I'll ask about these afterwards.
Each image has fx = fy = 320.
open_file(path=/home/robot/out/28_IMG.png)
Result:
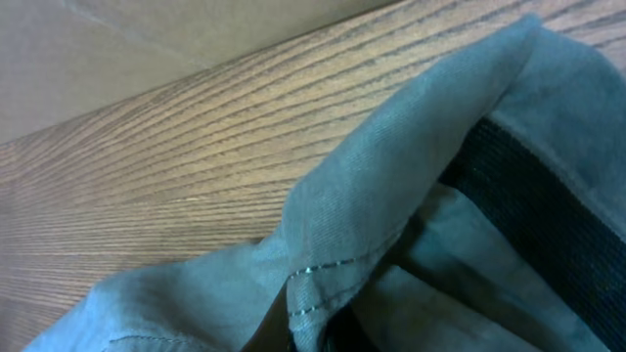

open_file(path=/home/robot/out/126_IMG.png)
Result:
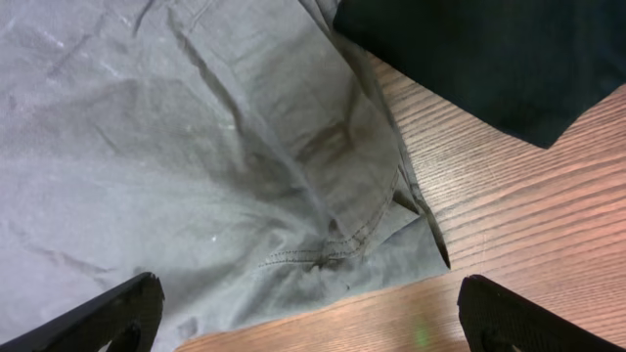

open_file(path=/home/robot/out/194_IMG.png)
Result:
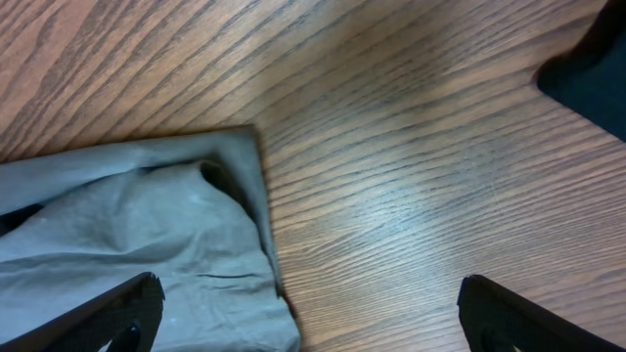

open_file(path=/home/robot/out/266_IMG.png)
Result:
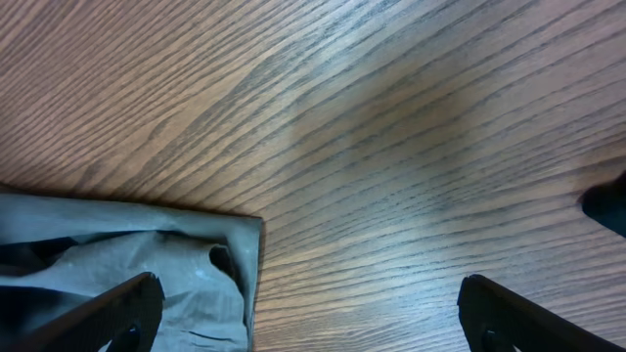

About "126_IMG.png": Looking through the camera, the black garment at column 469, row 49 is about 17cm away.
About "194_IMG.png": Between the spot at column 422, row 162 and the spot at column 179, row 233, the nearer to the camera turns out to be the spot at column 422, row 162.
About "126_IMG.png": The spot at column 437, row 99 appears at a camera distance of 19cm.
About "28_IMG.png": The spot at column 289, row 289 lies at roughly 8cm from the camera.
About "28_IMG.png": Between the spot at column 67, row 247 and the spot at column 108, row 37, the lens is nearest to the spot at column 108, row 37.
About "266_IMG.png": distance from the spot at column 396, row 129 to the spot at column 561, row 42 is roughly 8cm
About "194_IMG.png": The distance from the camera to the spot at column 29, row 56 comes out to 18cm.
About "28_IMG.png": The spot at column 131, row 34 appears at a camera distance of 17cm.
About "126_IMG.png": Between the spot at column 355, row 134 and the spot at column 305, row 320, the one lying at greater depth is the spot at column 305, row 320.
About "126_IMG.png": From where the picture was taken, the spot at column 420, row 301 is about 28cm away.
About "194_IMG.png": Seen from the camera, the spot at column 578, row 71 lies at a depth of 13cm.
